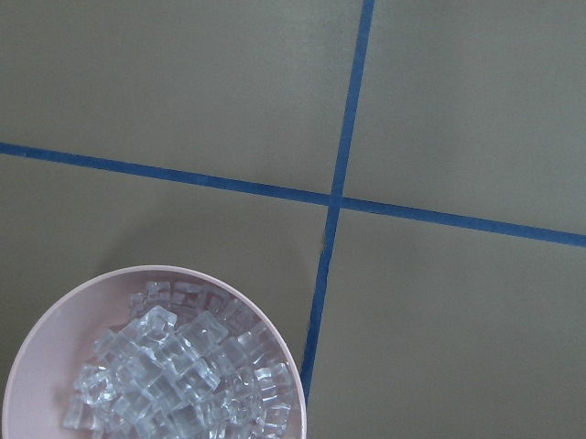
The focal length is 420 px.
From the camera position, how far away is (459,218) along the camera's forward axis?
1.205ft

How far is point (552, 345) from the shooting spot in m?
0.357

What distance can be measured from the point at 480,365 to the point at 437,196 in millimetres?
148

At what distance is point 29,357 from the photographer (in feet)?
0.941

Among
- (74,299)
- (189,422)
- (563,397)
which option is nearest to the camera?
(74,299)

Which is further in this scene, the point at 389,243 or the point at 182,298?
the point at 389,243

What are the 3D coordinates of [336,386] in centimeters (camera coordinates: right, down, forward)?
(3.6, 14.5, 36.3)

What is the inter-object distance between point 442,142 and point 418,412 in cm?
23.4

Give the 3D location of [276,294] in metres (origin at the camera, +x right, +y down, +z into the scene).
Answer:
(-0.016, 0.067, 0.371)

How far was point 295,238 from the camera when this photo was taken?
37.3cm

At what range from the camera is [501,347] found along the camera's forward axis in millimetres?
359

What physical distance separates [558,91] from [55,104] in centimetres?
45.5

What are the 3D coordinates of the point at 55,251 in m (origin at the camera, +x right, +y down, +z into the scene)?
(-0.217, 0.030, 0.384)

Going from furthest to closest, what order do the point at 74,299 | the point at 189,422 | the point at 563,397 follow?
the point at 563,397
the point at 189,422
the point at 74,299

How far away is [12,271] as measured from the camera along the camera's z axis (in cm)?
38.5

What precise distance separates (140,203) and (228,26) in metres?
0.181

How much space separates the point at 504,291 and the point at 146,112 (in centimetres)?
35.5

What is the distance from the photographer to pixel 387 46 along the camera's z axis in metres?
0.380

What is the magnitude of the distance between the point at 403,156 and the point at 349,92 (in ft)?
0.246

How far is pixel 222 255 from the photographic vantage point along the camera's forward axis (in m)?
0.376

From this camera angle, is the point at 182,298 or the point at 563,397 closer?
the point at 182,298

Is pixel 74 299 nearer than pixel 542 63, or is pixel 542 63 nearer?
pixel 74 299

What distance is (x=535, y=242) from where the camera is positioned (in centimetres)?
36.3
